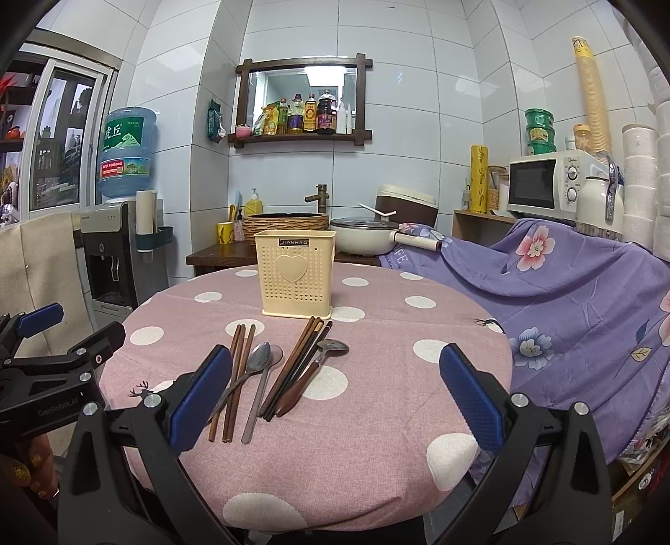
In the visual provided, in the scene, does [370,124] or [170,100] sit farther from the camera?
[370,124]

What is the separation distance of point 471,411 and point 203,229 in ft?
4.110

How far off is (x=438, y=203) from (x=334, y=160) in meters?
0.626

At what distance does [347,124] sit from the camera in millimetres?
1174

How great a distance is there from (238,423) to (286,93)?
1.546 metres

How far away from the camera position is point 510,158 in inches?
38.56

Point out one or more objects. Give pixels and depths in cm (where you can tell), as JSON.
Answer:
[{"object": "microwave", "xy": [552, 186]}, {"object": "wood-handled spoon", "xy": [312, 372], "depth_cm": 30.3}, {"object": "purple floral cloth", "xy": [586, 293]}, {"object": "translucent spoon", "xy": [261, 394], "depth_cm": 27.0}, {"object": "steel spoon", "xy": [255, 364], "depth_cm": 31.6}, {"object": "pot", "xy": [363, 238], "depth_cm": 94.2}]

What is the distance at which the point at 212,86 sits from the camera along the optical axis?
0.921 metres

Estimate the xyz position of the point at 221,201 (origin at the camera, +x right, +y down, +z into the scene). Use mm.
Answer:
(-609, -375, 1264)

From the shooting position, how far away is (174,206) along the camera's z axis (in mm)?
964

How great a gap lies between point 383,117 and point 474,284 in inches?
40.18

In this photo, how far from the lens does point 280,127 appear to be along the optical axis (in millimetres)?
1175

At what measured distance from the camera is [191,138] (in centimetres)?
88.3

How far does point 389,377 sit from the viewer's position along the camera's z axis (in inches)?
12.22

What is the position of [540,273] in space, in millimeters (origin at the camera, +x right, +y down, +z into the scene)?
(600, 8, 574)

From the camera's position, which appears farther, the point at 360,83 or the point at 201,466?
the point at 360,83

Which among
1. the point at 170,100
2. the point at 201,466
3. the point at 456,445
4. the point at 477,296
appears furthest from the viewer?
the point at 170,100

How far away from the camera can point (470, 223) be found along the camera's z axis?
1331 mm
